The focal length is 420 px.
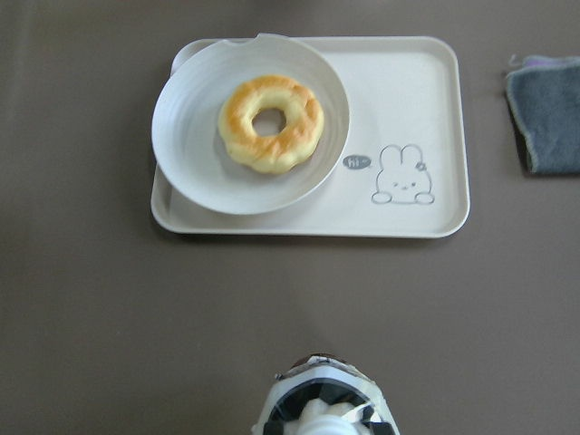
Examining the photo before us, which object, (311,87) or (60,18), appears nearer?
(311,87)

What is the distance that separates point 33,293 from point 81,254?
57 millimetres

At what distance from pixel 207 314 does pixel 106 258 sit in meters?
0.116

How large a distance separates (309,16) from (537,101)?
26.1cm

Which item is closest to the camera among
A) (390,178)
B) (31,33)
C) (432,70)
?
(390,178)

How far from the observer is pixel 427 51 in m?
0.454

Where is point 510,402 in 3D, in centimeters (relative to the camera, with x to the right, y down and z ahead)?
(18.3, 15.6, 34.9)

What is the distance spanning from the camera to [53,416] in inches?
14.49

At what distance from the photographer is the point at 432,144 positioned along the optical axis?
42.2 centimetres

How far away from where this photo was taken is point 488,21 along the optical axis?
46.3 centimetres

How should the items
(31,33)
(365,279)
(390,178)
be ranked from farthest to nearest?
(31,33), (390,178), (365,279)

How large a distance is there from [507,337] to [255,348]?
22.2cm

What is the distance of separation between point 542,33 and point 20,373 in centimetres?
62.9

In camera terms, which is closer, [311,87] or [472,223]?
[472,223]

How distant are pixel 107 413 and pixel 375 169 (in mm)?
333

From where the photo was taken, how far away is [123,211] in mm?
423

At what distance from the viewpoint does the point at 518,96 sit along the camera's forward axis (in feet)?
1.399

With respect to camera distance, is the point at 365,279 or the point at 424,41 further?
the point at 424,41

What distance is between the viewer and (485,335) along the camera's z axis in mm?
366

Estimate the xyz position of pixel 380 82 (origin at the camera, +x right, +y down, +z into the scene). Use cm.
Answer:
(9.5, -14.2, 44.7)

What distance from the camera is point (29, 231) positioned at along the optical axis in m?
0.423

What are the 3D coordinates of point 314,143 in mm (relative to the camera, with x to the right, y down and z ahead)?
(22, -70, 407)

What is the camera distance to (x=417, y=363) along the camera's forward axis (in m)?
0.363
